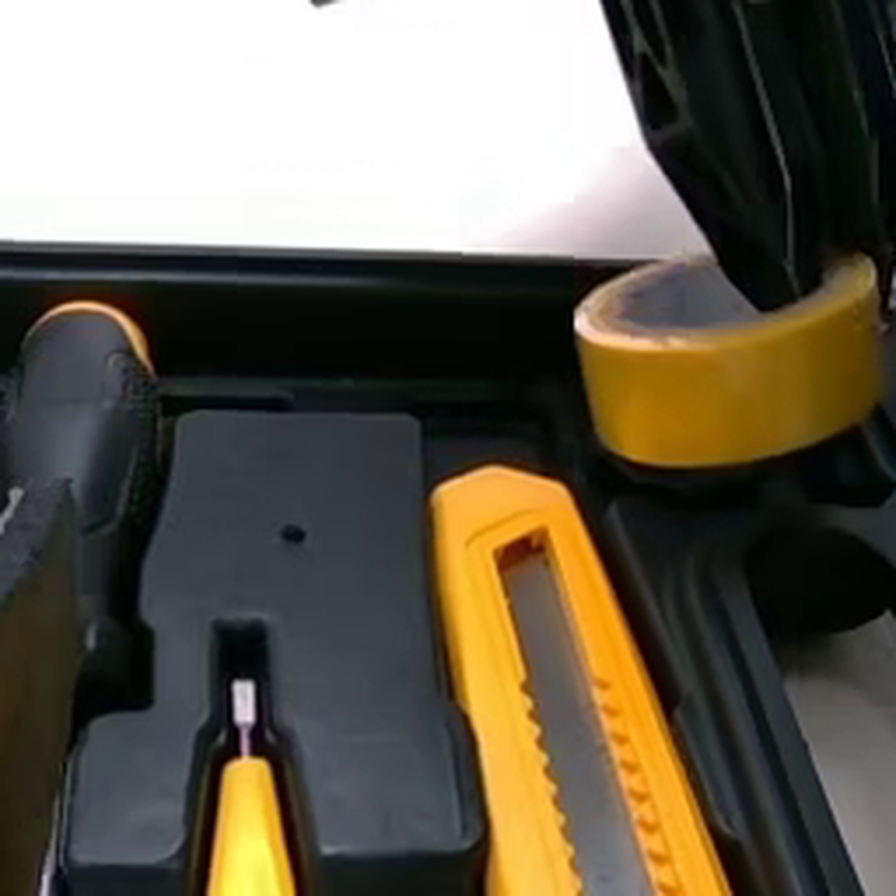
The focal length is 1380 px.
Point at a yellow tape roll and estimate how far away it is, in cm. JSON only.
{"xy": [708, 379], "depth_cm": 20.5}
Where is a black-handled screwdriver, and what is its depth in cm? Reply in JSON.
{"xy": [78, 421], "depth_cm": 20.9}
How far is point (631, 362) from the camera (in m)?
0.209
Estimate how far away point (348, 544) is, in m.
0.205
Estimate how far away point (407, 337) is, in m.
0.246
